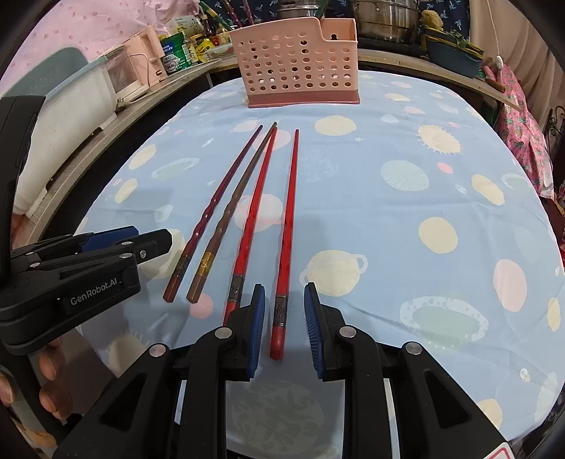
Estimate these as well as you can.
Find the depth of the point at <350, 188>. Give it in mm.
The depth is 181 mm.
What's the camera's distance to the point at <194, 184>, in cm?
22.1 cm or so.
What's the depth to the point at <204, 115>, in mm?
It's about 346 mm away.
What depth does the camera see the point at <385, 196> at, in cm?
Estimated at 16.9 cm.
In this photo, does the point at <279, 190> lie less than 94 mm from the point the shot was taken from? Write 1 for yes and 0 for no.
0
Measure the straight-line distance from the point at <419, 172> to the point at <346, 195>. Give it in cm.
I get 8.6 cm.
